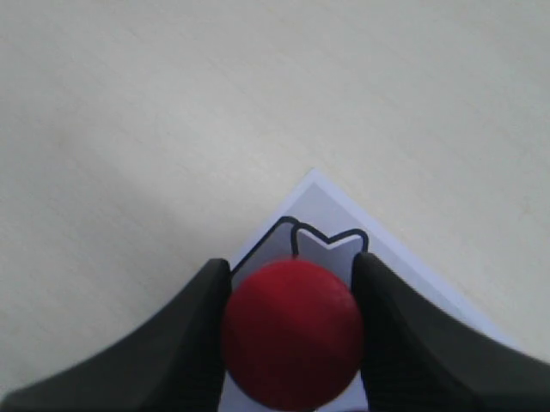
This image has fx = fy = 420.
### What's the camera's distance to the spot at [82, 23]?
Maybe 0.166 meters.

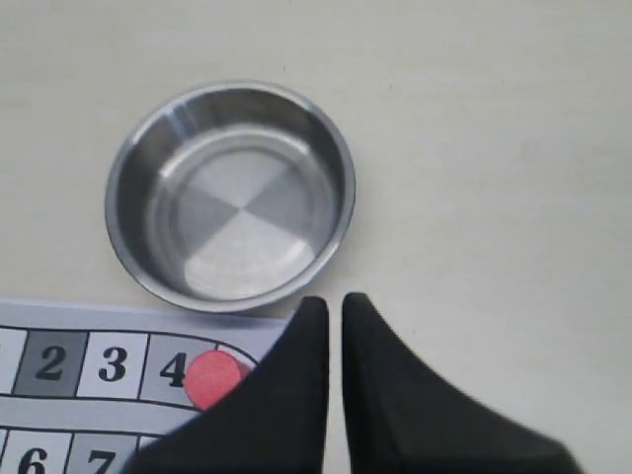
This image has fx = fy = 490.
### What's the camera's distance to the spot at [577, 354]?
Maybe 0.337 meters.

